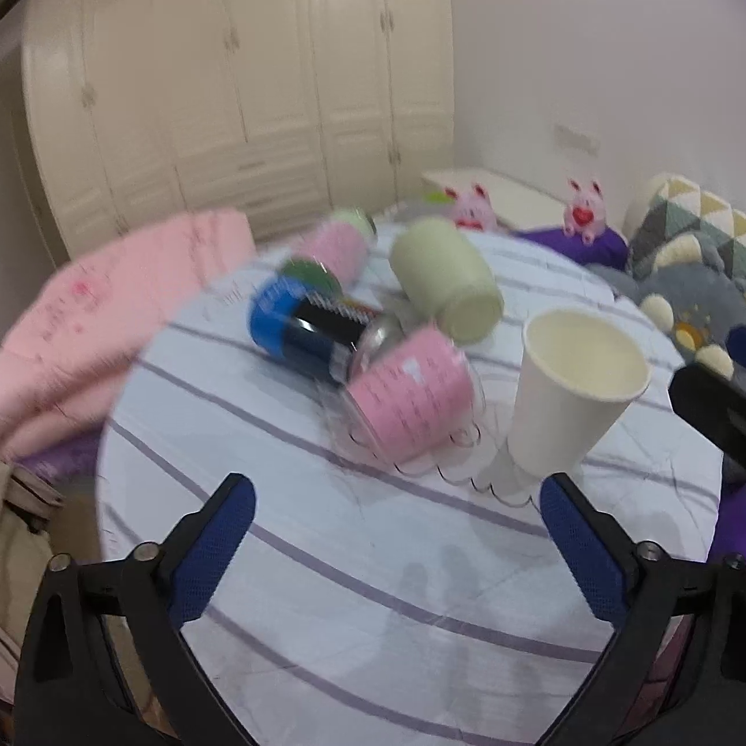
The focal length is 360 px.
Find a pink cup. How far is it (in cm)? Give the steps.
Position in the image: (407, 403)
Opposite edges: (365, 435), (466, 358)
Apparent size = √((466 − 365)² + (435 − 358)²) = 127 px
Actual size ≈ 7.4 cm
Distance from the camera = focal length × actual size ÷ apparent size = 360 × 7.4 ÷ 127 = 21.0 cm
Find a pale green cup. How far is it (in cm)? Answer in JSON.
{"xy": [446, 278], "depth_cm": 27.0}
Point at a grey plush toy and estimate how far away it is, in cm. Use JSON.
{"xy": [683, 288], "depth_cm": 57.2}
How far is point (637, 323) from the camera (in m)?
0.309
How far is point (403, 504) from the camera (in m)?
0.199
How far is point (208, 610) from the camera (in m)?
0.148
